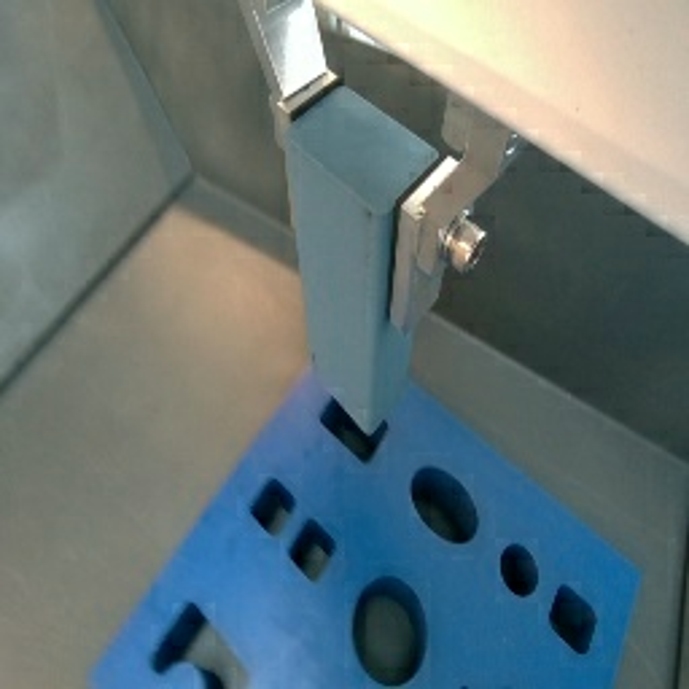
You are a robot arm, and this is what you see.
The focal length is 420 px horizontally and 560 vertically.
Relative to the camera, point [518, 477] sits at a depth of 27.1cm.
Of the pair point [289, 211] and point [44, 523], the one farther out is point [289, 211].
By my estimate, point [466, 235] is 10.4cm from the camera.
From the viewpoint of this photo, point [251, 464] is 27.9cm away.
Along the camera's viewing axis, point [208, 76] is 40.1cm out.
Point [265, 464] appears at a camera distance of 27.9cm.
